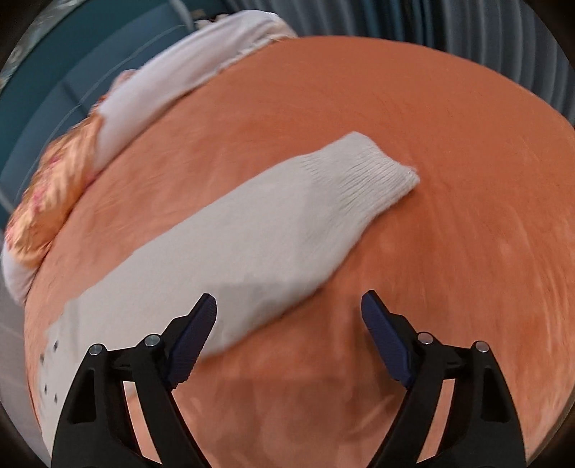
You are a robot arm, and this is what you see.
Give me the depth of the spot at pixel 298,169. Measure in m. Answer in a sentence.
The distance between the lens and the spot at pixel 298,169 is 0.202 m.
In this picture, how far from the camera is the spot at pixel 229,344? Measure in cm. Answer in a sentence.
Measured from the camera, the spot at pixel 229,344 is 14.5 cm away.
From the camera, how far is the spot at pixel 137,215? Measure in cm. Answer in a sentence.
Measured from the camera, the spot at pixel 137,215 is 29.1 cm away.
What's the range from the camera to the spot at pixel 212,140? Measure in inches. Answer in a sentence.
From the lens, the spot at pixel 212,140 is about 12.4 in away.
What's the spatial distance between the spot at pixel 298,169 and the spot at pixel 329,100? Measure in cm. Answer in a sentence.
The spot at pixel 329,100 lies at a distance from the spot at pixel 298,169 of about 15.5 cm.
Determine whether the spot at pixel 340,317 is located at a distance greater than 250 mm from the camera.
no
